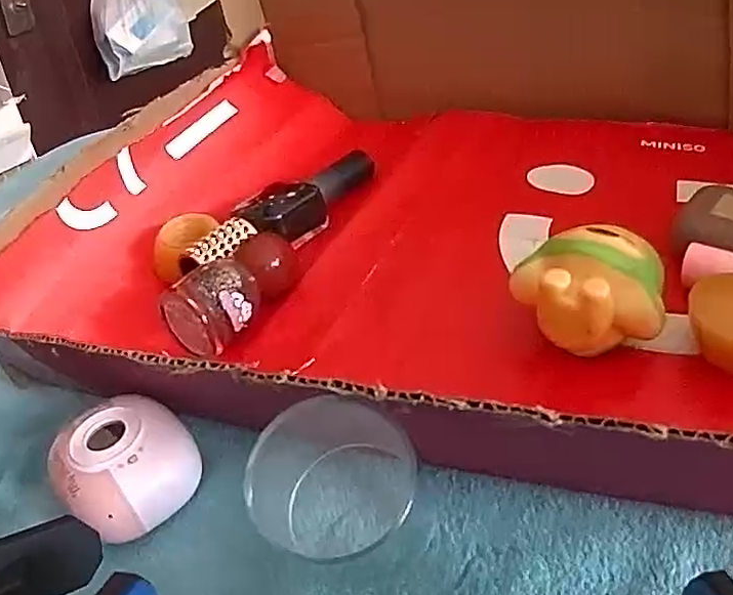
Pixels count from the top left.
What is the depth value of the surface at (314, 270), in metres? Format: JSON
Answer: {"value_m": 0.256}
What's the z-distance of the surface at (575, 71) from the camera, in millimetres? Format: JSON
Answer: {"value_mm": 325}
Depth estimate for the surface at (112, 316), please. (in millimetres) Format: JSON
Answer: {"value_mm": 261}
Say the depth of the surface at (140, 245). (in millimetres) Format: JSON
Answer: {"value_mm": 293}
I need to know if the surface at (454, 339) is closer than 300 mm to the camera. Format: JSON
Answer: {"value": true}
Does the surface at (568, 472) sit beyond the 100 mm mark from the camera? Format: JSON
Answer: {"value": true}
